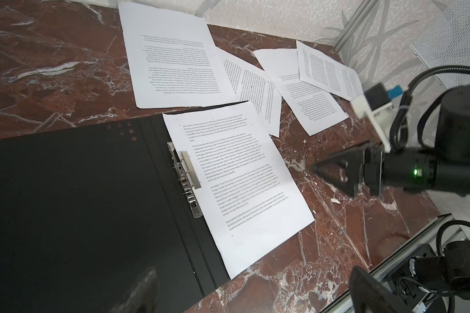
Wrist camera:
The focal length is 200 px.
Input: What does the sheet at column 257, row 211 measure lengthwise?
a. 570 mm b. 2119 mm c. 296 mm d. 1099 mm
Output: c.
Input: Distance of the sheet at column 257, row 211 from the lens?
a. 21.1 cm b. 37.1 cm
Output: b.
